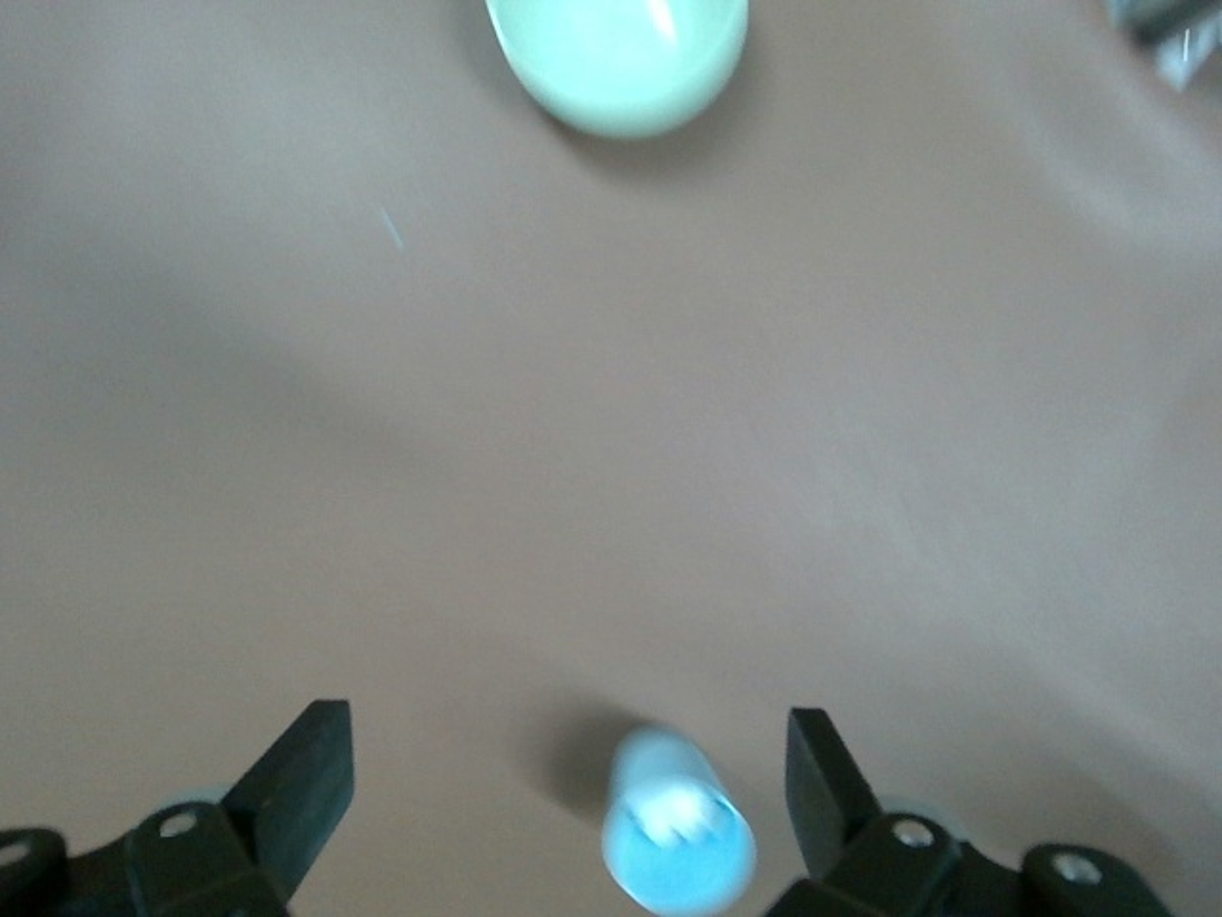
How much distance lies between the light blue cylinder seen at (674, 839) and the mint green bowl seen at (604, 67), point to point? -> 449 mm.
